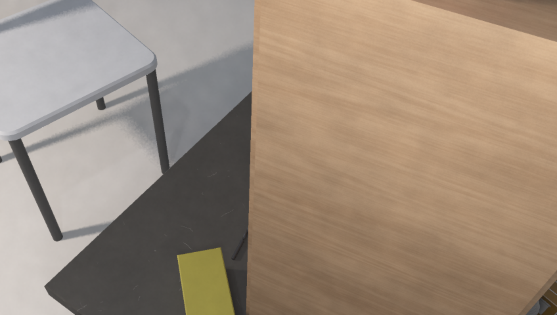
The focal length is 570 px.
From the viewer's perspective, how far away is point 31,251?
160.6 cm

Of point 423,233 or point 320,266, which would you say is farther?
point 320,266

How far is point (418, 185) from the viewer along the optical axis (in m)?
0.413

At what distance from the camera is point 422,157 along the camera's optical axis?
39.2 centimetres

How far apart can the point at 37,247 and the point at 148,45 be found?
944 millimetres

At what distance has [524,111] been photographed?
0.333m

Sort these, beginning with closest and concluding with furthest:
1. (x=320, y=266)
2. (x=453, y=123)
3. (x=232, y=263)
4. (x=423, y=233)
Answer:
(x=453, y=123) < (x=423, y=233) < (x=320, y=266) < (x=232, y=263)

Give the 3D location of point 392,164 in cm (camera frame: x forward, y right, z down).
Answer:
(40.9, 8.2, 0.5)

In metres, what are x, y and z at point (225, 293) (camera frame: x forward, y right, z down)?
(0.711, -0.066, 0.170)

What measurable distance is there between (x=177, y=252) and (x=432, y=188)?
490mm

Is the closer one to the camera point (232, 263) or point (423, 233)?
point (423, 233)

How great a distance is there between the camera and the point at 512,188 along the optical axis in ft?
1.239

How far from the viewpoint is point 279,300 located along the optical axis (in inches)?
25.05

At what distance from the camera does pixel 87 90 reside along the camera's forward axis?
1385 mm

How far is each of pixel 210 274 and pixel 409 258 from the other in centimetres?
32.3

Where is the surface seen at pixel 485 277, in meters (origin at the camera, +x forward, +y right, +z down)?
(0.455, 0.167, 0.097)

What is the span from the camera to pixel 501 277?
448 millimetres

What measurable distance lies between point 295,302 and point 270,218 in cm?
14.4

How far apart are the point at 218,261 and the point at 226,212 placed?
132 mm

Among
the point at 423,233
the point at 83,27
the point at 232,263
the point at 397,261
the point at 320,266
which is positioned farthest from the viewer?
the point at 83,27

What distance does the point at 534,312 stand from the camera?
683 millimetres

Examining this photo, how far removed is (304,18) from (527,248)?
23.3cm

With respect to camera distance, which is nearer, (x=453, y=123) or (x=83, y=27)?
(x=453, y=123)
